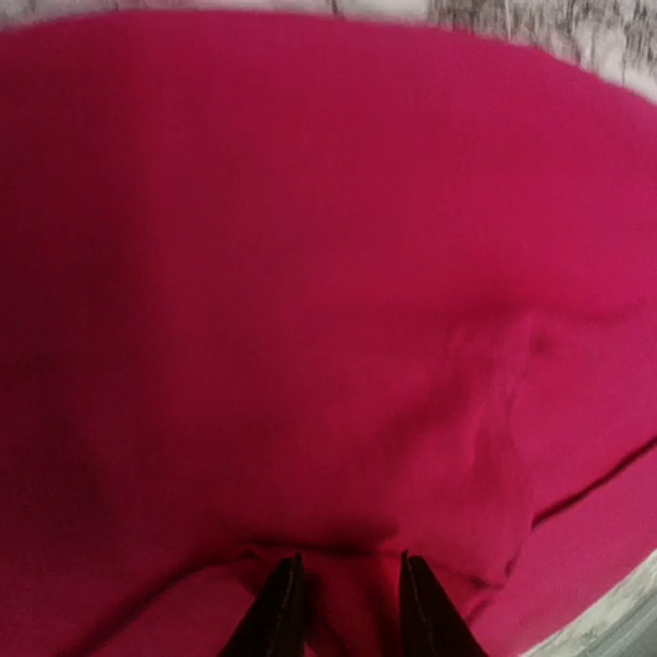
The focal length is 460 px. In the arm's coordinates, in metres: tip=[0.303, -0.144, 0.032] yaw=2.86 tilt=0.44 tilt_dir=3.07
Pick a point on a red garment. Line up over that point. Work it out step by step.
Red garment: at (264, 286)
Spot straight below the gripper: (322, 531)
Gap right in the picture ≈ -0.007 m
Gap up in the picture ≈ 0.061 m
Picture right, in the arm's axes = (cos(yaw), sin(yaw)) = (cos(2.86), sin(2.86)) = (-0.961, 0.278)
Picture up, in the arm's axes = (-sin(yaw), cos(yaw)) = (-0.278, -0.961)
Move = gap right * picture right + gap up * picture up = -0.007 * (-0.961, 0.278) + 0.061 * (-0.278, -0.961) = (-0.010, -0.061) m
Target = tip + move = (0.303, -0.144) + (-0.010, -0.061) = (0.293, -0.205) m
Distance to move = sqrt((-0.010)^2 + (-0.061)^2) = 0.062 m
Lined up already (within 0.02 m)? 0.062 >= 0.02, so no
